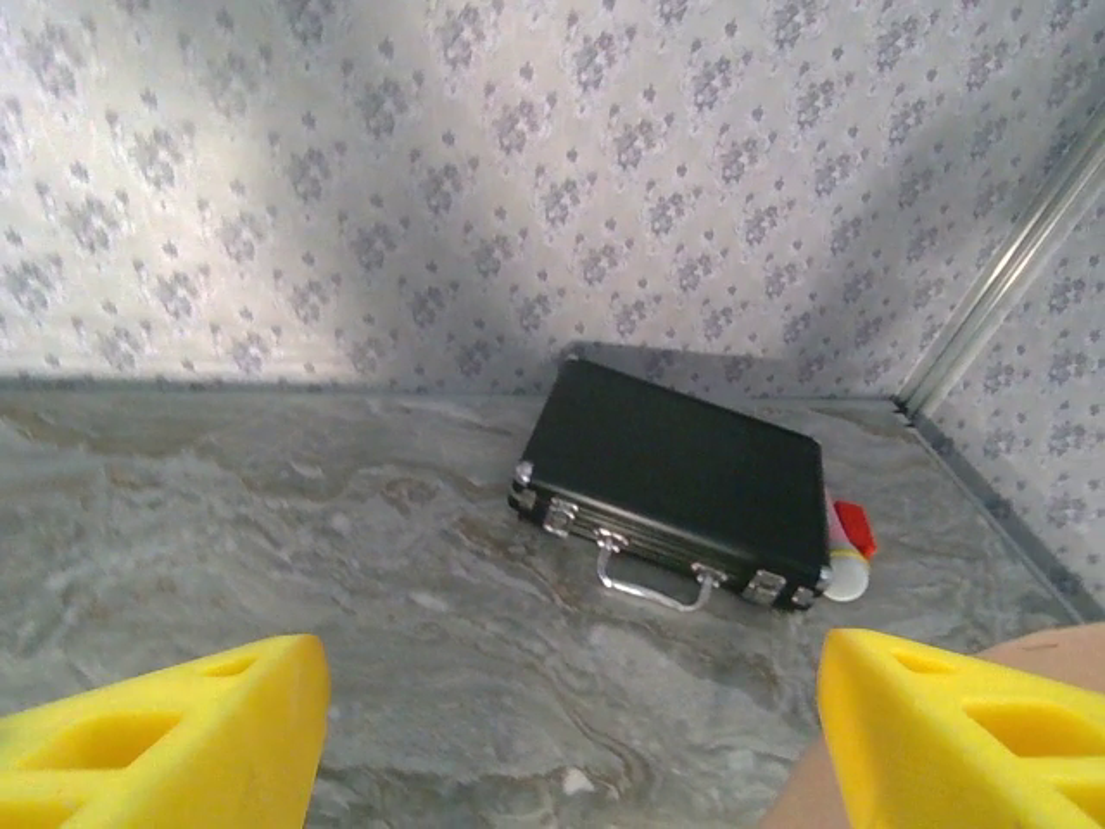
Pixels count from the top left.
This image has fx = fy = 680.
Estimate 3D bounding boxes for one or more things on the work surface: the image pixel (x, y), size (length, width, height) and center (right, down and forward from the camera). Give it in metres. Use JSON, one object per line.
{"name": "black briefcase", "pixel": [719, 496], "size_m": [0.288, 0.213, 0.066], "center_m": [0.116, 0.076, 0.673]}

